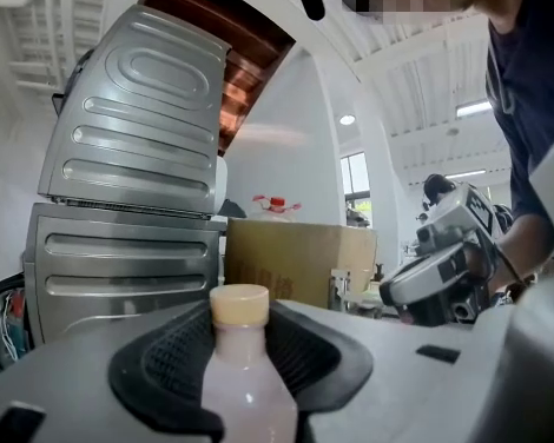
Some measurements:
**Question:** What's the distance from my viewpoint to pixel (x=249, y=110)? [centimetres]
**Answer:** 154.1 cm.

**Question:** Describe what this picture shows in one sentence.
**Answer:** A pale bottle with a tan cap stands close to the camera by a black gripper, with ribbed grey metal units, a cardboard box and part of a person in a bright indoor room behind it.

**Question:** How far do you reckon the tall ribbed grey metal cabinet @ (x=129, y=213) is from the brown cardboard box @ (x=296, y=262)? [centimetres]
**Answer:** 50.0 cm.

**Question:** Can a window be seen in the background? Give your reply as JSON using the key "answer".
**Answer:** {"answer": "yes"}

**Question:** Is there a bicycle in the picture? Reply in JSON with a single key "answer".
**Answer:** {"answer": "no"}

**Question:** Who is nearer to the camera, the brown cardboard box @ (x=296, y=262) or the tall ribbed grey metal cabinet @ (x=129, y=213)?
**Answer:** The tall ribbed grey metal cabinet.

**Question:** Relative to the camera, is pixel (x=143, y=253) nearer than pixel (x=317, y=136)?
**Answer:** Yep.

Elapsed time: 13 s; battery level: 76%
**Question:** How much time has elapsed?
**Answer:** 13 s

